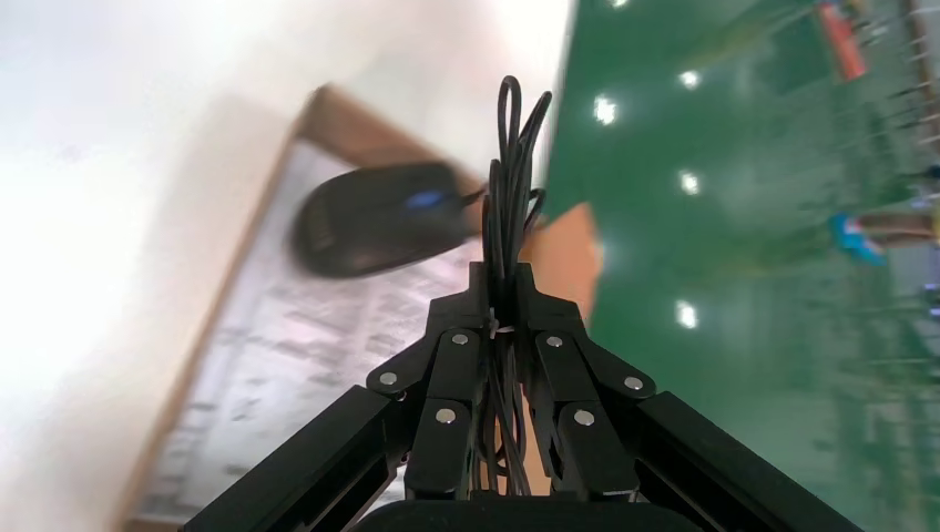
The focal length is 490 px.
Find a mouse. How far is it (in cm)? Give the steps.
Location: (376, 217)
Opposite edges: (372, 168), (400, 266)
Span in pixels = √((400 - 372)² + (266 - 168)²) = 102 px
Real span ≈ 6.0 cm
Distance = focal length × real span / span in pixels = 490 × 6.0 / 102 = 28.8 cm
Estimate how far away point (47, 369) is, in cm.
22.0
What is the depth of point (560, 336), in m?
0.117
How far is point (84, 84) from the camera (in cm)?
24.9
